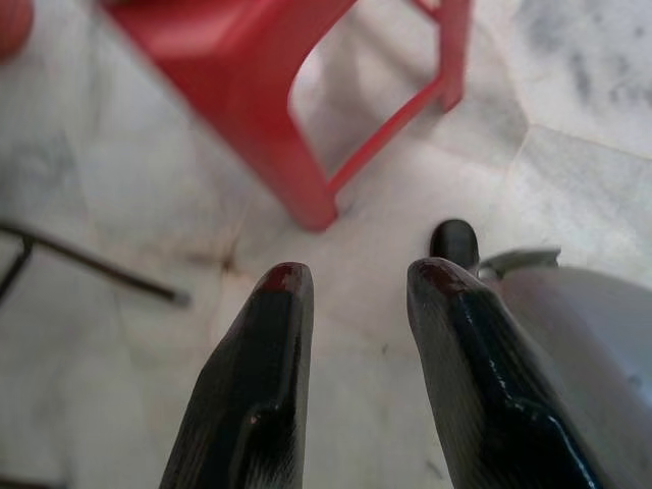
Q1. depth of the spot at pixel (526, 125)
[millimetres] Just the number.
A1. 633

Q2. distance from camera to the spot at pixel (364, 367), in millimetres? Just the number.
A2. 652

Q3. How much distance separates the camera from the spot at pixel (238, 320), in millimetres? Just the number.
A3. 74

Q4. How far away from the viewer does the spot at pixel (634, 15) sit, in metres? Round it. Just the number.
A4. 0.61

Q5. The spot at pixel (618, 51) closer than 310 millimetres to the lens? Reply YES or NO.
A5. NO

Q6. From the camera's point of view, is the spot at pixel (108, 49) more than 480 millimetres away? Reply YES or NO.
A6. YES

